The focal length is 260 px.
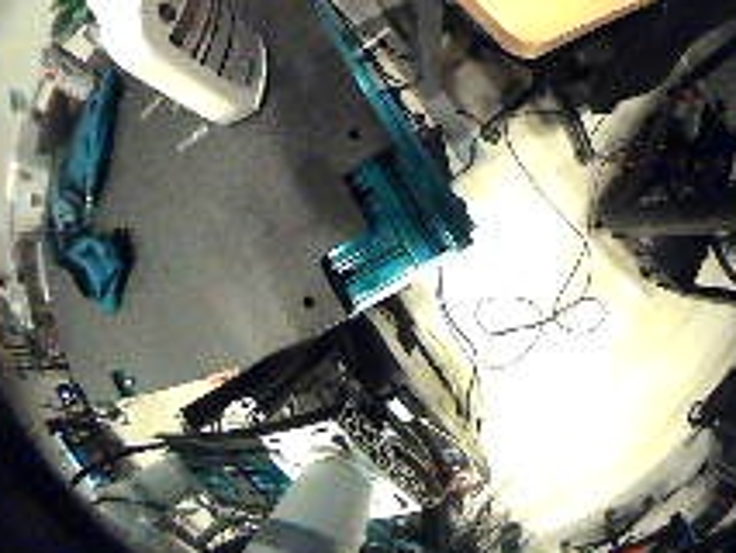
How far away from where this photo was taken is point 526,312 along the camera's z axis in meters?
0.904

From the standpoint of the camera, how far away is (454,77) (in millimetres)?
783

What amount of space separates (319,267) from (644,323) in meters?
1.352

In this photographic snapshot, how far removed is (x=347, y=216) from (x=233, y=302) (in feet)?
0.425

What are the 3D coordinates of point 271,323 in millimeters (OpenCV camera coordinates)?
(-78, 41, 220)

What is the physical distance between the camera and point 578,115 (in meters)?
0.616

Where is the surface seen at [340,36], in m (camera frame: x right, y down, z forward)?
(-0.040, -0.218, 0.179)

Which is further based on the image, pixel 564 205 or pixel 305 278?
pixel 564 205

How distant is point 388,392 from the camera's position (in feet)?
2.380

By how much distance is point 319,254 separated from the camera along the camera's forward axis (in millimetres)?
199

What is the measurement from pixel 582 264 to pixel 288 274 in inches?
41.10

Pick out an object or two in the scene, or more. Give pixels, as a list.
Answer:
- cloth [91,198]
- bottle [184,32]

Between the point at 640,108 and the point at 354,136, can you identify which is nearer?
the point at 354,136

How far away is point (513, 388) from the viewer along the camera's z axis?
3.201 ft

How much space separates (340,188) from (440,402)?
0.826 m

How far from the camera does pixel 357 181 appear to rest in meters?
0.195

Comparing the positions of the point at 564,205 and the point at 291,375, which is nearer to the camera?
the point at 291,375

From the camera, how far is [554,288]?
0.854 m
